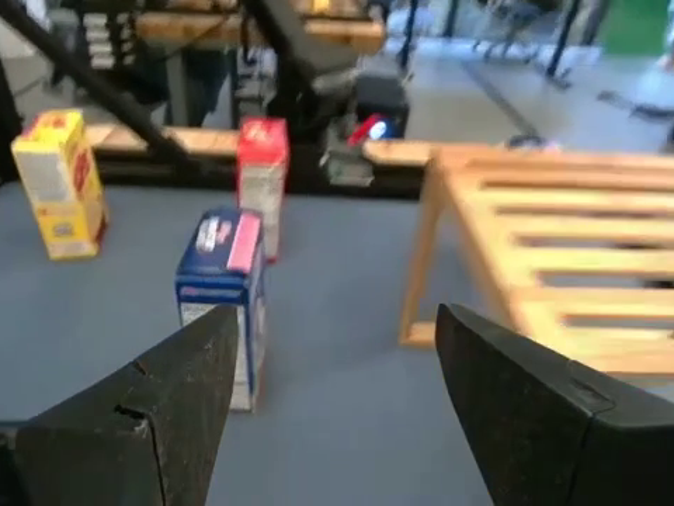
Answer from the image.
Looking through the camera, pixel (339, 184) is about 56.2 centimetres away.
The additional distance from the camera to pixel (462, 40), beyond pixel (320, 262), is 415.5 centimetres.
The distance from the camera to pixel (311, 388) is 33.8 centimetres.
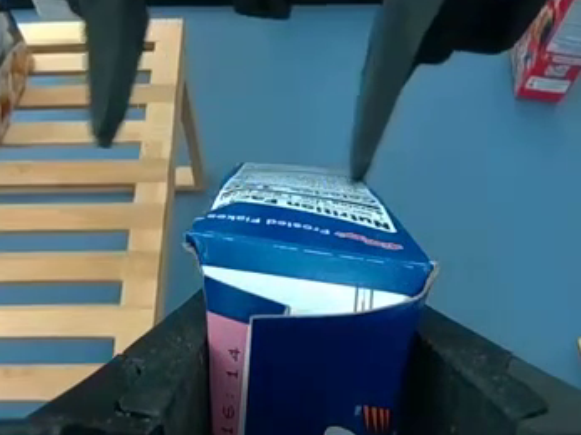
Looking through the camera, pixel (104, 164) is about 27.5 centimetres away.
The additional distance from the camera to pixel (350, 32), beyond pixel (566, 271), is 13.4 centimetres.
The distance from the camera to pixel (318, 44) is 56.6 centimetres.
